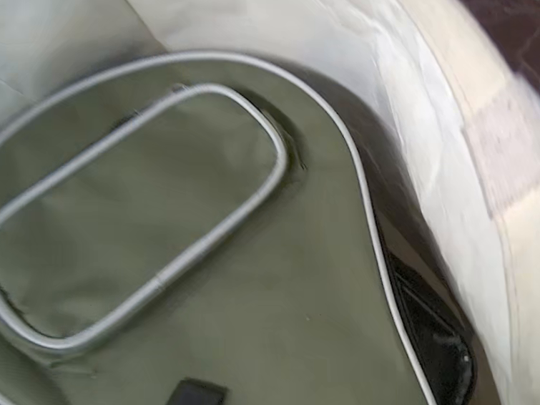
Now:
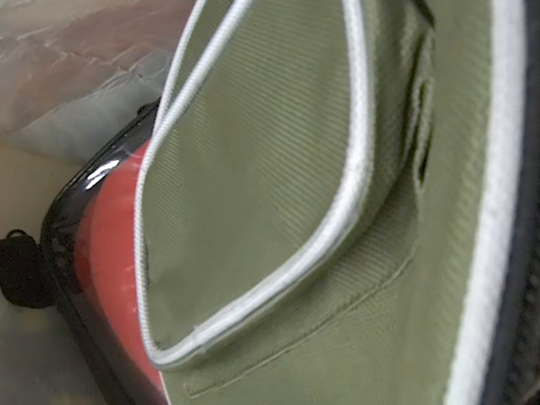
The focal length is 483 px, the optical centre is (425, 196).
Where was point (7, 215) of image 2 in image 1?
out of view
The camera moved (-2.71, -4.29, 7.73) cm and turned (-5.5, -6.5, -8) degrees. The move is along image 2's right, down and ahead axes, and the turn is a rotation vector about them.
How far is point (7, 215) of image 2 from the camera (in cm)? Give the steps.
Match in image 1: out of view, so can't triangulate
Depth by eye ~ 24.1 cm
